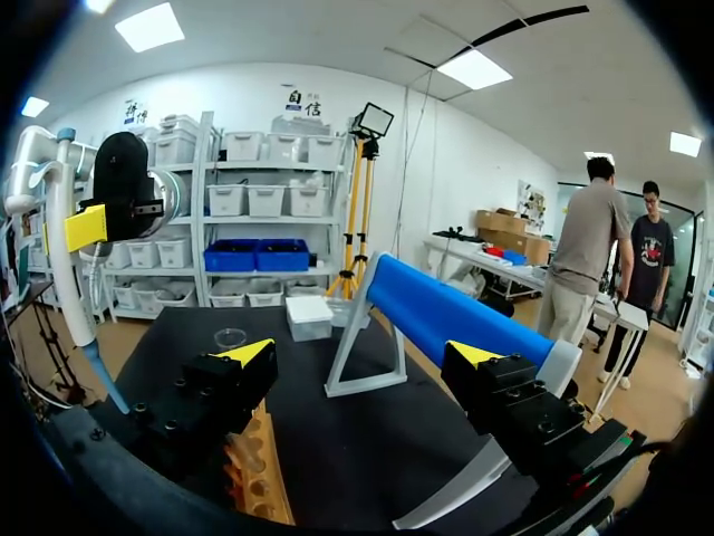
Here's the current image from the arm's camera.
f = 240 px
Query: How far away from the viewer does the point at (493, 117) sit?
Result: About 2589 mm
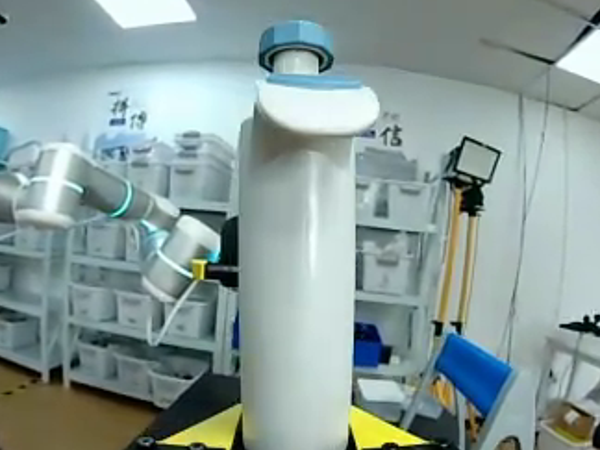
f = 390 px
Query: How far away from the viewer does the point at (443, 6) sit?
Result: About 1931 mm
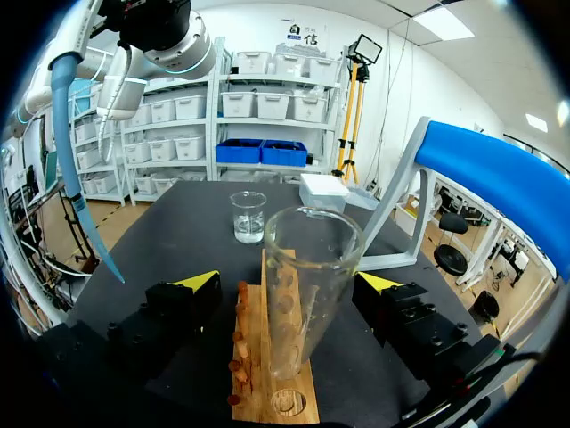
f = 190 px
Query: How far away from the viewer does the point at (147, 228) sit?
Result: About 340 mm
